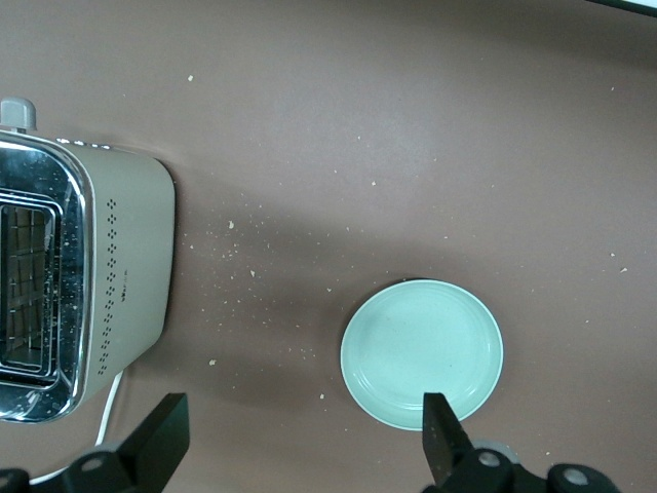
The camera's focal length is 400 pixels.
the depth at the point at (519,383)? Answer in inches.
roughly 20.3 in
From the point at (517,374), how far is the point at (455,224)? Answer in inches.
roughly 8.5 in
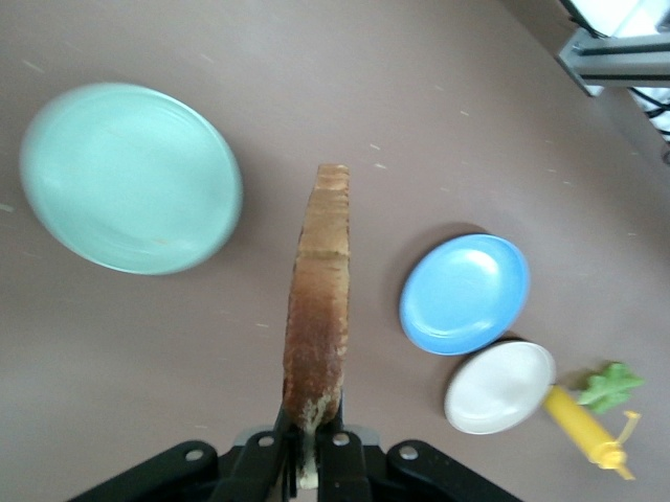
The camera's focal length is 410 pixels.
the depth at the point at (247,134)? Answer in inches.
roughly 17.7 in
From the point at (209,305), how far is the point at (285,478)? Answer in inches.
roughly 17.0 in
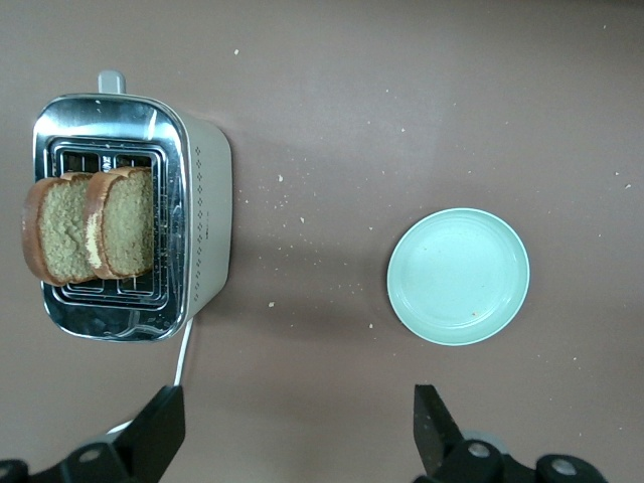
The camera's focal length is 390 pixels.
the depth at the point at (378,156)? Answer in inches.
roughly 21.4 in
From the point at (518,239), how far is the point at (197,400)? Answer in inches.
roughly 21.2 in
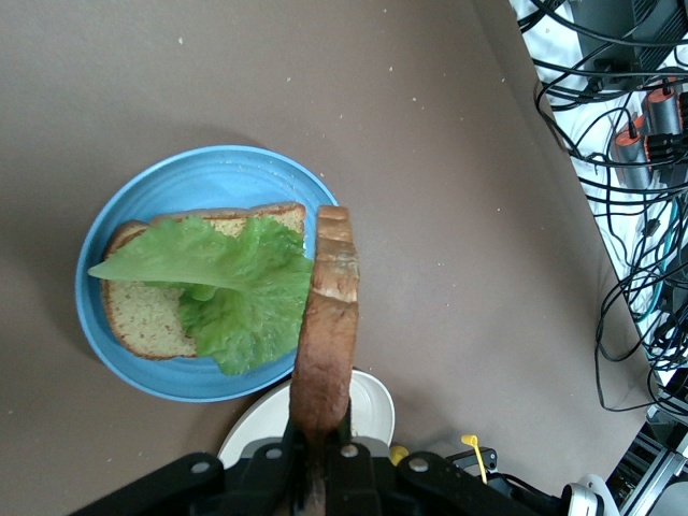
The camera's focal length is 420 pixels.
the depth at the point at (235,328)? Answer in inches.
roughly 11.8 in
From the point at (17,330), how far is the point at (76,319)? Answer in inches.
roughly 1.3 in
